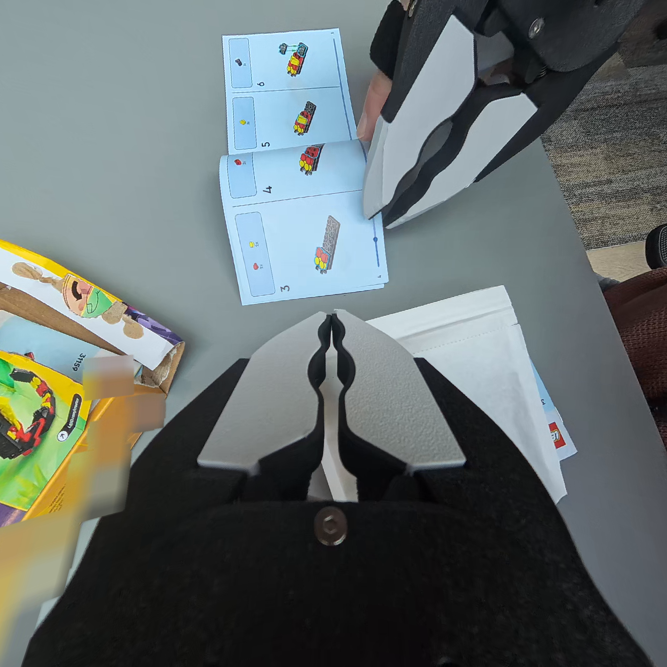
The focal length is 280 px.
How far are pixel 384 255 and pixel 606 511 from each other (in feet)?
0.714

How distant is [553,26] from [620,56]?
6.360 feet

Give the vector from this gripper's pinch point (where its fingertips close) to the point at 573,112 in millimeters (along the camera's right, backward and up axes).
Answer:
(987, -1008, 900)

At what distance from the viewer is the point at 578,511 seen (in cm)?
17.6

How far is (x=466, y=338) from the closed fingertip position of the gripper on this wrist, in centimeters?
8.4

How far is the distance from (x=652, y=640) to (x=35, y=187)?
1.646 feet

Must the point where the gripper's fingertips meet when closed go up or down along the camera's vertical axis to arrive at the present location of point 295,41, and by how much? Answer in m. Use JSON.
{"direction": "up", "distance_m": 0.248}

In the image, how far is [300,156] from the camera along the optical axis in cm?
19.1

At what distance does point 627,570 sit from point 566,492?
6.3 cm

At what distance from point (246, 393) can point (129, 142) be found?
0.257m

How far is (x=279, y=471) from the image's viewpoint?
67 mm

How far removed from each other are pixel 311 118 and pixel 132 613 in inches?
11.38

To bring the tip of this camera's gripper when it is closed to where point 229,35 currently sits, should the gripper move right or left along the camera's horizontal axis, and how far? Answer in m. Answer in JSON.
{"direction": "left", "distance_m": 0.091}

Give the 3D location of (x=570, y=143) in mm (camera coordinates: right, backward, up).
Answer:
(947, -1120, 758)

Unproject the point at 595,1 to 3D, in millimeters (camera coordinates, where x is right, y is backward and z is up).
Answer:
(105, -112, 133)

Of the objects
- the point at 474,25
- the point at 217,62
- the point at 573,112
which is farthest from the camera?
the point at 573,112

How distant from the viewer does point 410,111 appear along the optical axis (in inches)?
5.30

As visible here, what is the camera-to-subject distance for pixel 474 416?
0.075 m

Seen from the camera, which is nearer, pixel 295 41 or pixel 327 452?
pixel 327 452

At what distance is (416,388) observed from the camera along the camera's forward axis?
0.273ft

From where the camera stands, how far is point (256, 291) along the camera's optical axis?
195 millimetres

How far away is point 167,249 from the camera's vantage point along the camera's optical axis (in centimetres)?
20.3

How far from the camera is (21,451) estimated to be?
132 mm

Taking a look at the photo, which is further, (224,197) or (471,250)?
(471,250)

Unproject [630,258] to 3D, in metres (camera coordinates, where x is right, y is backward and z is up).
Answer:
(1.071, -1.009, 0.269)

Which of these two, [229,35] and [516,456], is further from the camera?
[229,35]

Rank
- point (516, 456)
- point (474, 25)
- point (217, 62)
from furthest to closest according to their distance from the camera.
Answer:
point (217, 62) > point (474, 25) > point (516, 456)
